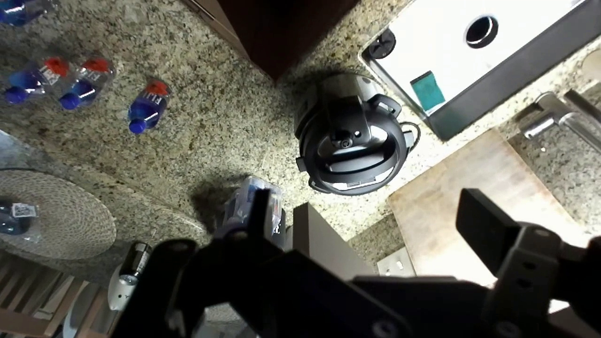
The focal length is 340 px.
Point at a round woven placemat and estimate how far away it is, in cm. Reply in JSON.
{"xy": [73, 224], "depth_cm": 102.3}
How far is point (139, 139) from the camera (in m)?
0.983
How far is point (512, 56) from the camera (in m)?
1.020
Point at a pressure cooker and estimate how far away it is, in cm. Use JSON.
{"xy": [355, 142], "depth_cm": 69.5}
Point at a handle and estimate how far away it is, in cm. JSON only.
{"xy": [381, 99], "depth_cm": 72.9}
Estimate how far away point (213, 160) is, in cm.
103.7
